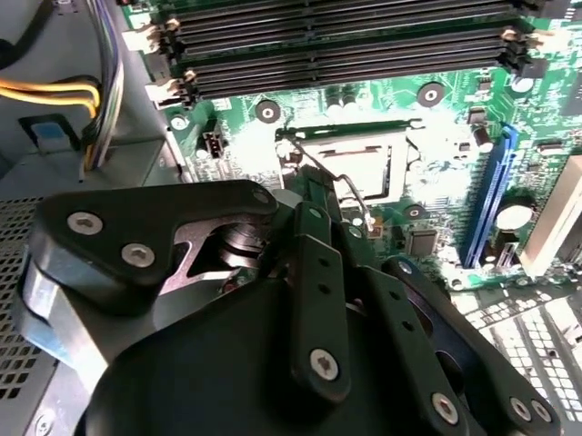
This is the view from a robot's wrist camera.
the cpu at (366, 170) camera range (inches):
7.3
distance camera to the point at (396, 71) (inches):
5.9
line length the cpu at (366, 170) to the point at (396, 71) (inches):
2.1
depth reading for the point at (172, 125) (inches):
7.0
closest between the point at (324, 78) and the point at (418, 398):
point at (418, 398)
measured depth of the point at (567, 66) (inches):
6.0
